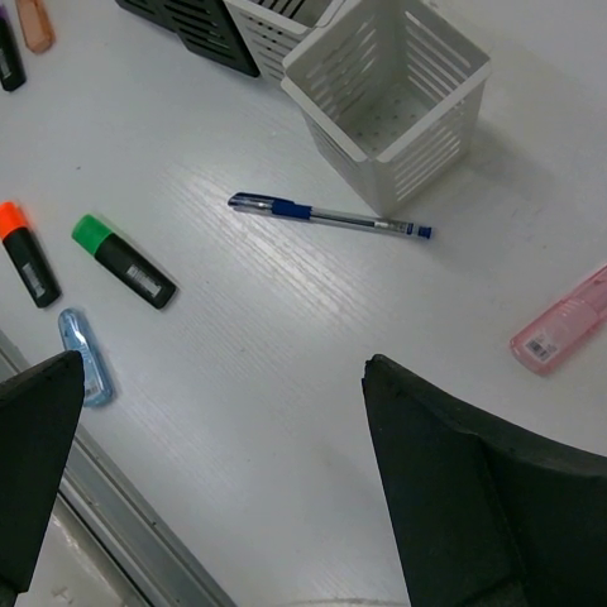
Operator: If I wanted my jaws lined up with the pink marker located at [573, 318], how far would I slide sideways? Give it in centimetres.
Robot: 20.2 centimetres to the right
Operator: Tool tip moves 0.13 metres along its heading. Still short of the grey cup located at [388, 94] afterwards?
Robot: Yes
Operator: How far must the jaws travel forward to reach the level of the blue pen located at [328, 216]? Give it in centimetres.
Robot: 19.5 centimetres
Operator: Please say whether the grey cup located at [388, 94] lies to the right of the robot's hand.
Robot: Yes
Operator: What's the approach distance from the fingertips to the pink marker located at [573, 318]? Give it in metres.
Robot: 0.100 metres
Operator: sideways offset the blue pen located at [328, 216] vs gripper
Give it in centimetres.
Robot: 6.7 centimetres to the right
